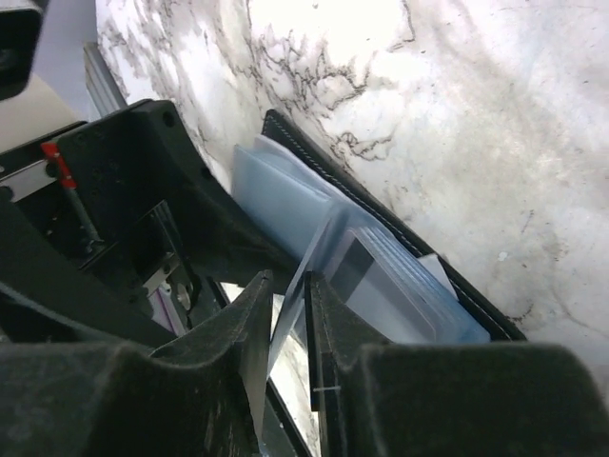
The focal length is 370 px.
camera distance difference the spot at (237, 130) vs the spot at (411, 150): 99mm
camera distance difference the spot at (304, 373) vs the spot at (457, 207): 119mm
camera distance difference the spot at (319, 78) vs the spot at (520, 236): 52mm
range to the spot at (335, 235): 162mm
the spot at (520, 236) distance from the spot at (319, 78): 107mm
